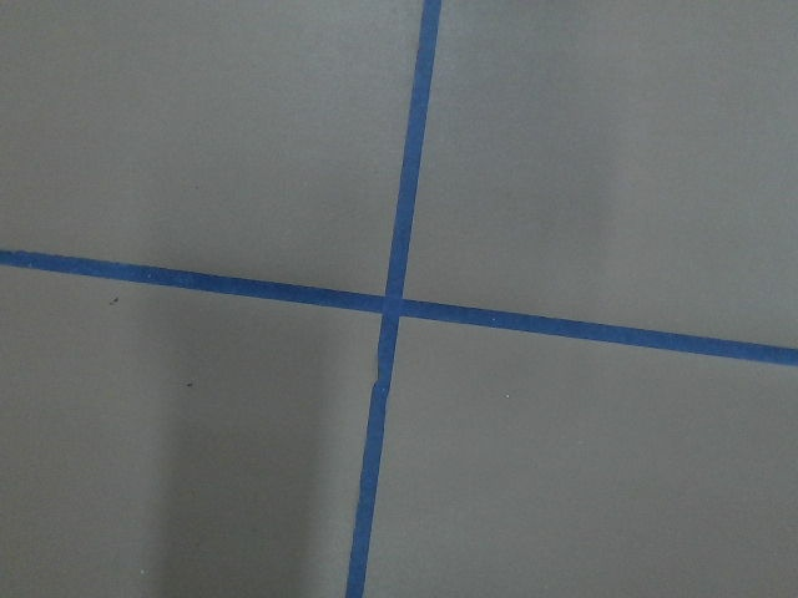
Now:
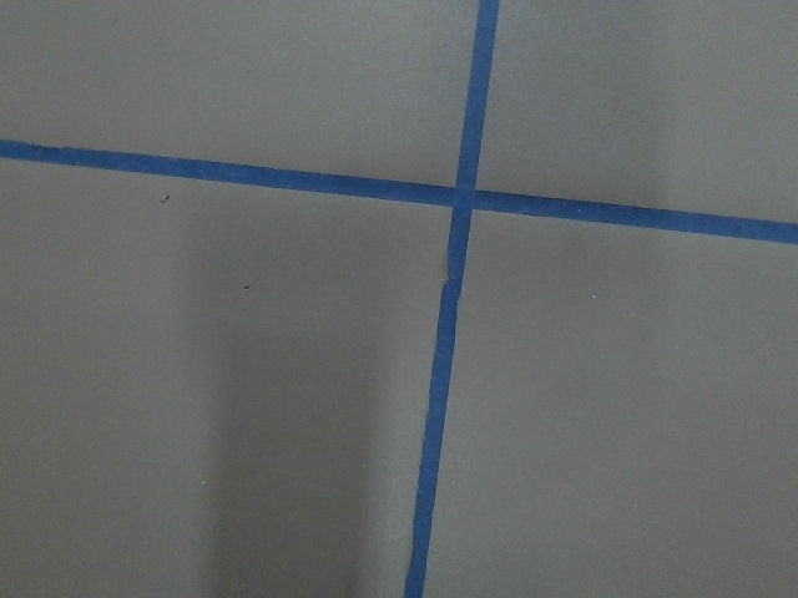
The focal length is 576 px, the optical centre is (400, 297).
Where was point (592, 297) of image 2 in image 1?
[506, 396]
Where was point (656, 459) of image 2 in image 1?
[564, 543]
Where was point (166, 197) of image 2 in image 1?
[115, 299]
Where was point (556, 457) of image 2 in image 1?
[475, 543]
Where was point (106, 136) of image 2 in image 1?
[59, 242]
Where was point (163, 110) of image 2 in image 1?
[115, 219]
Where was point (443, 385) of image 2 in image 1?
[372, 477]
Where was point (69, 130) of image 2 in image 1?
[23, 235]
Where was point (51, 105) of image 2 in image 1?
[7, 211]
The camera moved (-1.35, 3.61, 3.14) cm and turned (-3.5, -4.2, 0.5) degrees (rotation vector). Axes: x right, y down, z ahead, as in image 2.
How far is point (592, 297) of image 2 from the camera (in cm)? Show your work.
Match in image 1: (506, 396)
Lens distortion: small
Corrected for the turn = (506, 396) rotated by (3.5, 4.2, -0.5) degrees = (550, 360)
Disparity in y = 360 - 297 = 63 px
Pixels from centre = 360 - 297 = 63 px
Depth = (focal length * move down - pixels from centre * move ahead) / disparity = (576 * 3.61 - 63 * 3.14) / 63 = (2079.36 - 197.82) / 63 = 1881.54 / 63 = 29.9 cm
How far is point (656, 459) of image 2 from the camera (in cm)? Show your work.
Match in image 1: (564, 543)
Lens distortion: small
Corrected for the turn = (564, 543) rotated by (3.5, 4.2, -0.5) degrees = (608, 506)
Disparity in x = 608 - 656 = -48 px
Pixels from centre = 608 - 400 = 208 px
Depth = (focal length * move right - pixels from centre * move ahead) / disparity = (576 * (-1.35) - 208 * 3.14) / (-48) = (-777.6 - 653.12) / (-48) = -1430.72 / (-48) = 29.8 cm
